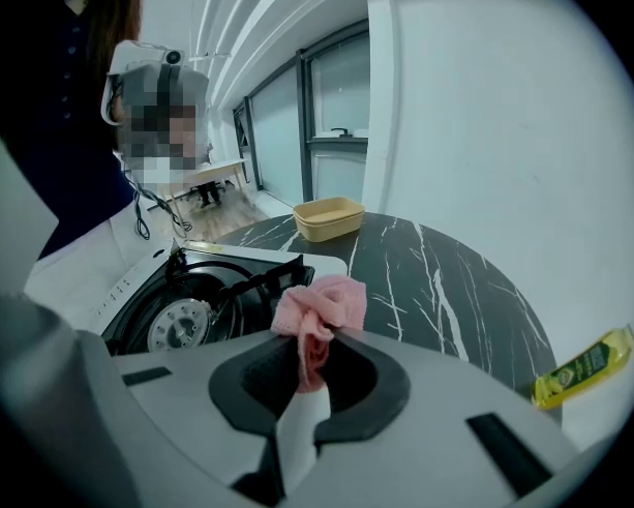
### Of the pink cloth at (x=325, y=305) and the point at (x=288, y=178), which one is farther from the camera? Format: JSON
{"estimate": "point at (x=288, y=178)"}

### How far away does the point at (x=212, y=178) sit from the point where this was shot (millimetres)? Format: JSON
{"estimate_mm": 2156}

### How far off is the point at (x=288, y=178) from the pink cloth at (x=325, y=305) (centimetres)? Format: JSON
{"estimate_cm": 218.9}

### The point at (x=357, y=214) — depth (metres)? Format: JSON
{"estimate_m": 0.358}

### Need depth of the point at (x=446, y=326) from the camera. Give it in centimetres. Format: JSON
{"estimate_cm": 18.0}

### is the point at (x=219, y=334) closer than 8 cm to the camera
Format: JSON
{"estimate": false}

